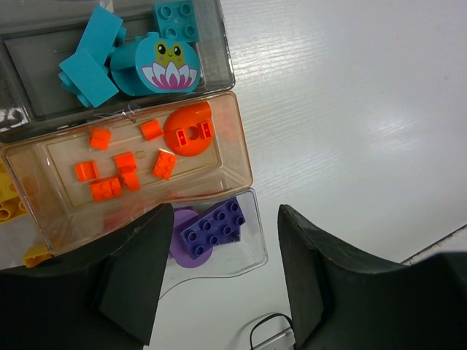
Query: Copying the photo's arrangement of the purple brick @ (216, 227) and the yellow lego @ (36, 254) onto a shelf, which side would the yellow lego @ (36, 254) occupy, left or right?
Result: Left.
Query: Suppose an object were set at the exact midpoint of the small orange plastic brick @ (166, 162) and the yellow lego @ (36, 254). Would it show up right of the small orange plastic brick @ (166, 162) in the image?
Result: No.
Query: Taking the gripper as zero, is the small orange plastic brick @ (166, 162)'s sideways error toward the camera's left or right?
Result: Left.
